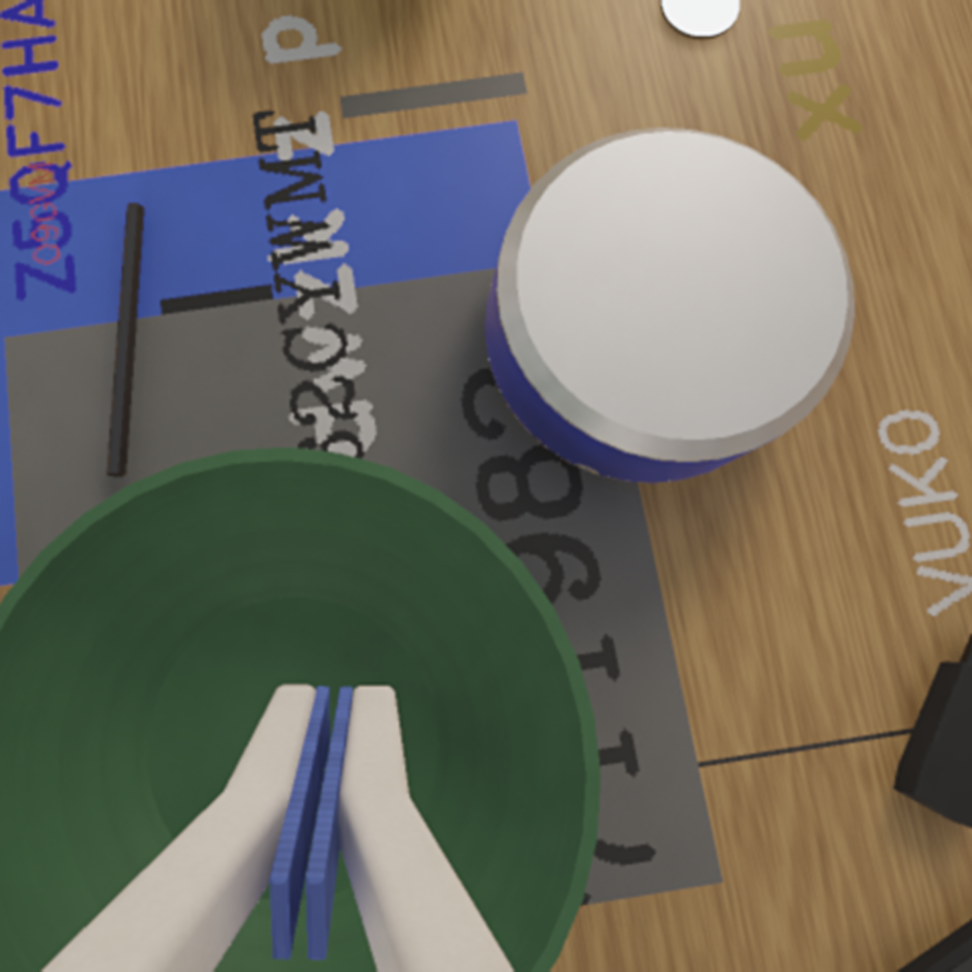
1. Compute the lateral displacement of the can from the center of the fingertips. Use inches. Count right as positive.
2.8
2. To grab the coin, do I steer left or right?
right
3. Along the gripper frame's vertical axis, how far is the coin from where the gripper points in inches? Count down as positive.
-5.8
4. By how much should the gripper move forward to bring its tips level with the plug in inches?
2.7
5. After going 11 inches forward, am I still short of pixel (590,102)? Return a boolean.
False
6. Which is nearer the fingertip pads, the driver bit or the bowl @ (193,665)?
bowl
